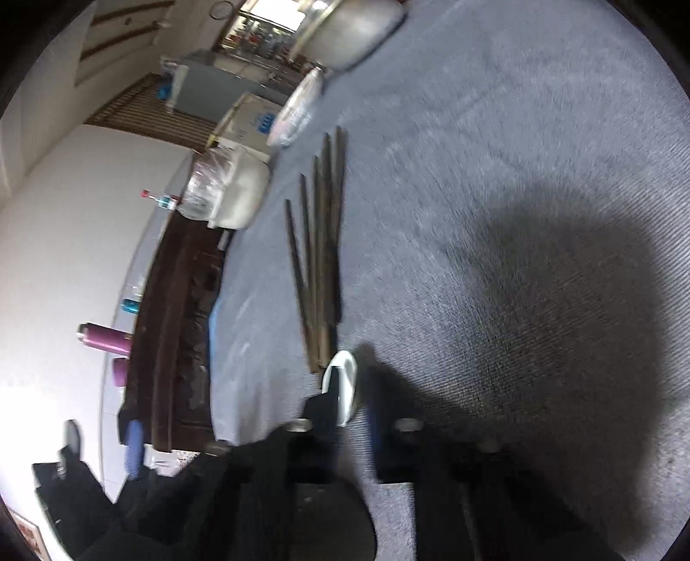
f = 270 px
chopsticks (x, y): (321, 259)
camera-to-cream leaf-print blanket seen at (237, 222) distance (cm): Not in view.
pixel (368, 483) range from camera (cm): 11.3
